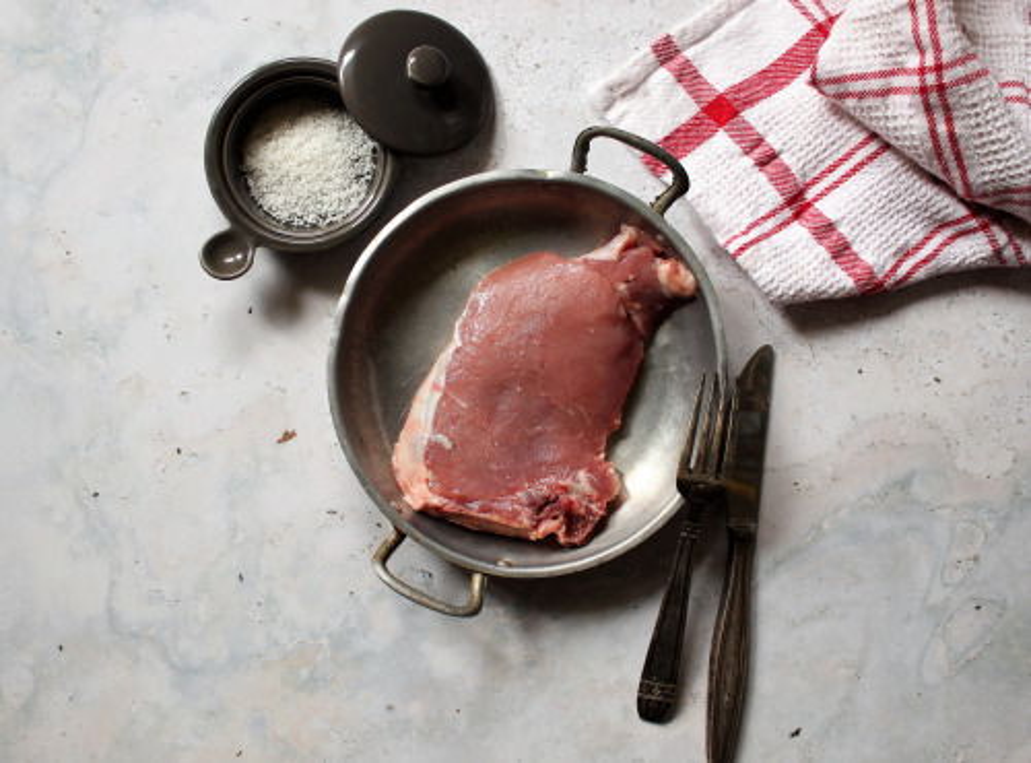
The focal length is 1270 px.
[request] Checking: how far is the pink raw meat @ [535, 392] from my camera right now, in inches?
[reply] 27.3
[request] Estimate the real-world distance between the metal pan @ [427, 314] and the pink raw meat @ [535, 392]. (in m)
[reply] 0.084
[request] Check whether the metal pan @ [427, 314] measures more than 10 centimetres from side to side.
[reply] yep
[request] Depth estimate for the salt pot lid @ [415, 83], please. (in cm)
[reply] 68.6
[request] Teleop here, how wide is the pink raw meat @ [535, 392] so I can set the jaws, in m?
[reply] 0.118
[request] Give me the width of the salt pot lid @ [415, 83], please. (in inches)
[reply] 3.4
